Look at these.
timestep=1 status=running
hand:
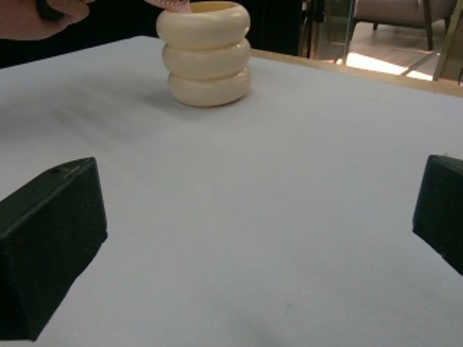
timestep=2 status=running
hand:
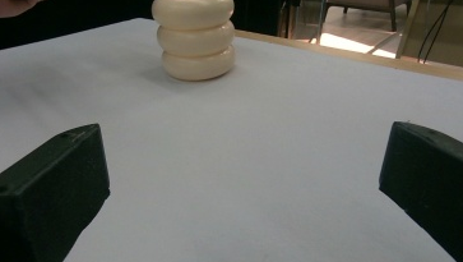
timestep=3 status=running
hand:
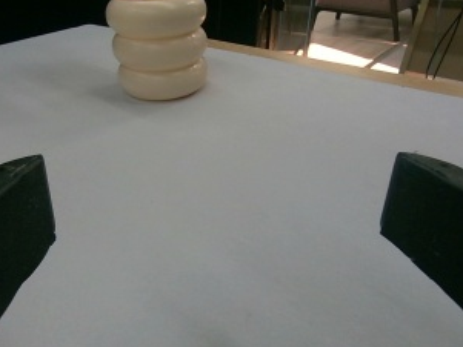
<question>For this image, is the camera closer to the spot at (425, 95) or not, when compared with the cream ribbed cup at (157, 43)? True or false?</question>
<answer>False.</answer>
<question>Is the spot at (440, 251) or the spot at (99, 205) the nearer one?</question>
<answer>The spot at (440, 251).</answer>
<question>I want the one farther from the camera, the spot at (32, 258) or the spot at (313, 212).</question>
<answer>The spot at (313, 212).</answer>
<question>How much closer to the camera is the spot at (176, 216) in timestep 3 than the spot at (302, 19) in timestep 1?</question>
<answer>50.9 in.</answer>
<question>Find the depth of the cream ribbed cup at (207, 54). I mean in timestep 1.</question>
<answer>Around 13.0 in.</answer>
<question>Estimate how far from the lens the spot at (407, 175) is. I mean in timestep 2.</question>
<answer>Around 3.0 in.</answer>
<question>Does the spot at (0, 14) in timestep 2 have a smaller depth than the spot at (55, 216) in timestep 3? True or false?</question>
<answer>False.</answer>
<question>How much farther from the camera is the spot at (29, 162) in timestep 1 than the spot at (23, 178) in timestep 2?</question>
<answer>9.2 in.</answer>
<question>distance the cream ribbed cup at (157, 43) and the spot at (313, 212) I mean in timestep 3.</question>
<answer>Around 8.7 in.</answer>
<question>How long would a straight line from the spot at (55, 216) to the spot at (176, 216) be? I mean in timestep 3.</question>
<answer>Around 3.2 in.</answer>
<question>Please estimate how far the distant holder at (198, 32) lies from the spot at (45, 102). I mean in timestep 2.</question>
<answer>Around 8.2 in.</answer>
